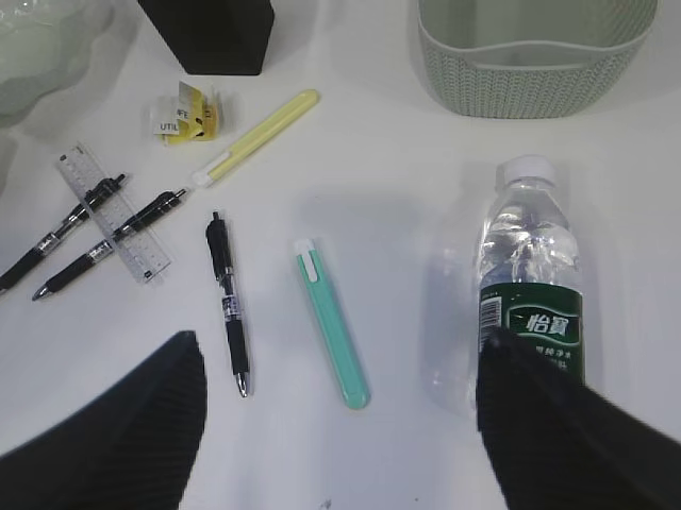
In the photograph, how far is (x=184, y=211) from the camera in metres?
0.43

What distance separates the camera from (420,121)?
16.74 inches

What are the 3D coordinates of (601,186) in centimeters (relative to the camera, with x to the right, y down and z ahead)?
(18.6, -3.5, 37.8)

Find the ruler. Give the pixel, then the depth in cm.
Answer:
(116, 214), 44.3 cm

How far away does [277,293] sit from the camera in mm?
392

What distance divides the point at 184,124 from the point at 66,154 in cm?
12.5

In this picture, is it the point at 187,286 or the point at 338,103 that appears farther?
the point at 338,103

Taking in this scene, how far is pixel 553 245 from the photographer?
1.048 ft

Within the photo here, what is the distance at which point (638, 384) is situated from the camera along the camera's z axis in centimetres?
32.7

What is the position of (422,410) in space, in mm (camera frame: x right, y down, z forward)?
(53, 115, 343)

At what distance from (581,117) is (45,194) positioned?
0.45 m

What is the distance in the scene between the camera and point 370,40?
0.47 meters

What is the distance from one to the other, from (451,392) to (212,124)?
0.969 ft

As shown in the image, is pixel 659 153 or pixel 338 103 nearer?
pixel 659 153

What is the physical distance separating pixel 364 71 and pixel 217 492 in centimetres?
34.6

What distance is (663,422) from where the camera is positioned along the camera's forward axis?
31.6 cm

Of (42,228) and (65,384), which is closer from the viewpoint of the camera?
(65,384)

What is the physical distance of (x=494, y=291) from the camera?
0.32m
